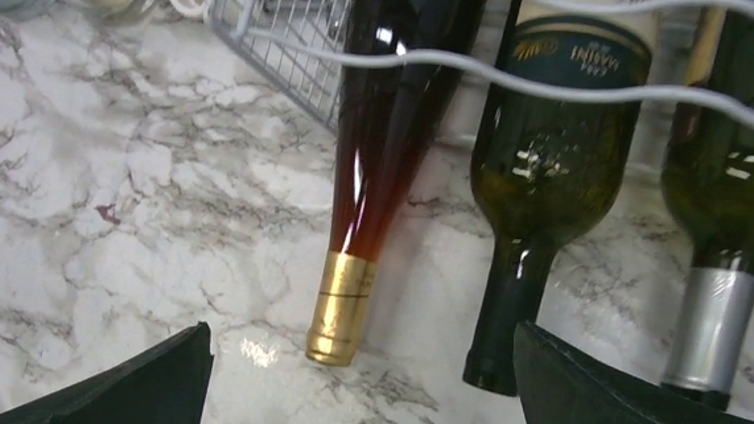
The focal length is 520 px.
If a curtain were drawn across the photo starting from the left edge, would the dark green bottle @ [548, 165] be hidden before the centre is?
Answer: no
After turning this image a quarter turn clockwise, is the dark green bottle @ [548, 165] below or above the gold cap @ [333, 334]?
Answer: below
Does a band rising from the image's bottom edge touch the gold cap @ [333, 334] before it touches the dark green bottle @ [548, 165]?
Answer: yes
